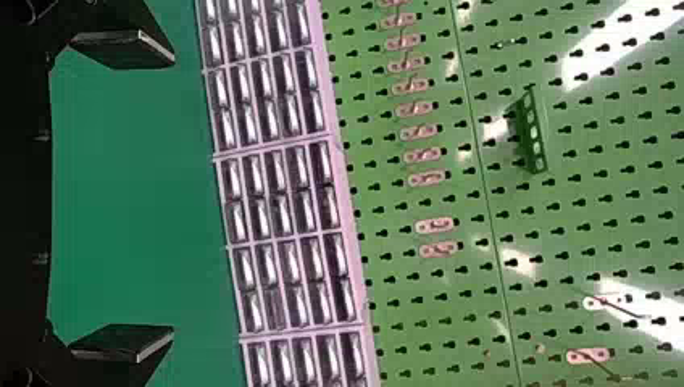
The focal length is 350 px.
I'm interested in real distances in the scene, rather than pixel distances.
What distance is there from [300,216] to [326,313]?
6.82 inches

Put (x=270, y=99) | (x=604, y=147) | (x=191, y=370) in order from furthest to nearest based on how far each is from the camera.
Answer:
(x=604, y=147), (x=270, y=99), (x=191, y=370)

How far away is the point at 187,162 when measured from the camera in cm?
56.3

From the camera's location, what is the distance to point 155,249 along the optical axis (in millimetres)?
459

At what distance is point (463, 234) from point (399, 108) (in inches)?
11.75

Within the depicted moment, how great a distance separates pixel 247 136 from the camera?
633 mm

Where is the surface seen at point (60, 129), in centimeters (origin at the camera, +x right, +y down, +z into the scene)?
(-28.7, -6.8, 34.9)

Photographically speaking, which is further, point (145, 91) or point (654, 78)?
point (654, 78)

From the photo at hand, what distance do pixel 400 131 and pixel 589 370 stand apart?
0.607 meters

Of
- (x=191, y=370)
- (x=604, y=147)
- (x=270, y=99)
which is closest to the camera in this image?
(x=191, y=370)

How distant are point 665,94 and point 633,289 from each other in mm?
387

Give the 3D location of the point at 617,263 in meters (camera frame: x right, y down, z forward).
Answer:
(0.538, 0.132, 0.678)

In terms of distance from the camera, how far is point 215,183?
639mm

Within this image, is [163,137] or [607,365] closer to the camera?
[163,137]

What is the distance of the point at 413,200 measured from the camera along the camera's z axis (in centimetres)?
73.7

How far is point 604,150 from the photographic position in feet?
2.254

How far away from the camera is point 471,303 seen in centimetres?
71.4

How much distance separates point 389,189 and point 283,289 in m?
0.302

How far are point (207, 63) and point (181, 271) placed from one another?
38.6 cm

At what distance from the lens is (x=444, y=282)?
72.3cm

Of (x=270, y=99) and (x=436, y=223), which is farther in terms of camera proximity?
(x=436, y=223)

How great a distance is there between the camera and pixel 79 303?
33.9cm

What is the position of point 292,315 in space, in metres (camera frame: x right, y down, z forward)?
(-0.089, 0.208, 0.610)
